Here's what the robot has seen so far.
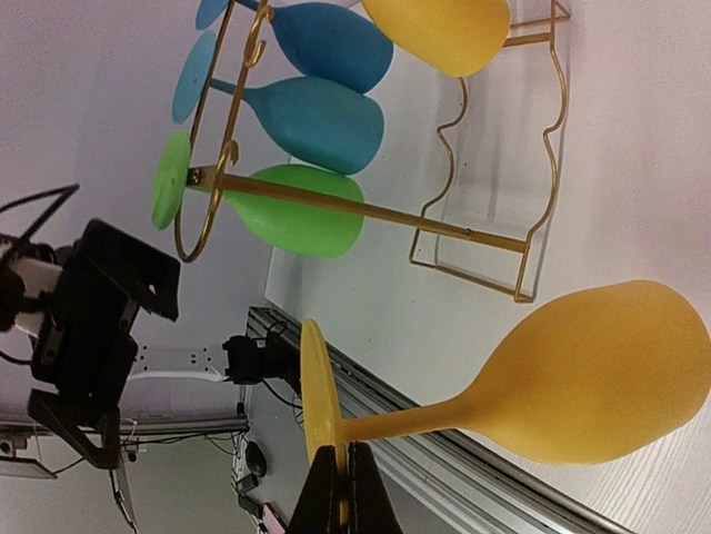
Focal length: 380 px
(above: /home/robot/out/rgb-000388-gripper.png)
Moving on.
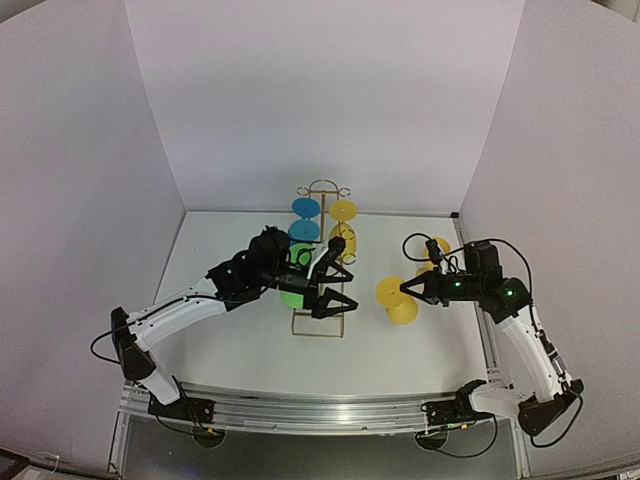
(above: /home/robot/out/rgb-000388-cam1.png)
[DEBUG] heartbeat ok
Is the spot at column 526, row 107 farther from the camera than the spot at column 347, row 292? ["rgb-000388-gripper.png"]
No.
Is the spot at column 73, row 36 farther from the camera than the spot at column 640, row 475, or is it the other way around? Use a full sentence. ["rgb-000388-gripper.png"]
Of the two, the spot at column 73, row 36 and the spot at column 640, row 475, the farther is the spot at column 73, row 36.
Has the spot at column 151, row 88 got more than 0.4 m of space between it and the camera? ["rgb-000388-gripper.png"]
Yes.
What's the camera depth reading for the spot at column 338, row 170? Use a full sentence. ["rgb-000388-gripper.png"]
The estimated depth of the spot at column 338, row 170 from the camera is 0.330 m.
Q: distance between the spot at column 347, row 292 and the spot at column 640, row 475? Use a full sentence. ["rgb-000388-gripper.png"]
Between the spot at column 347, row 292 and the spot at column 640, row 475, the distance is 0.508 m.
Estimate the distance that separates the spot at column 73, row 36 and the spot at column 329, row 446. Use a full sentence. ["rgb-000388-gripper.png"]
The estimated distance from the spot at column 329, row 446 to the spot at column 73, row 36 is 0.876 m.
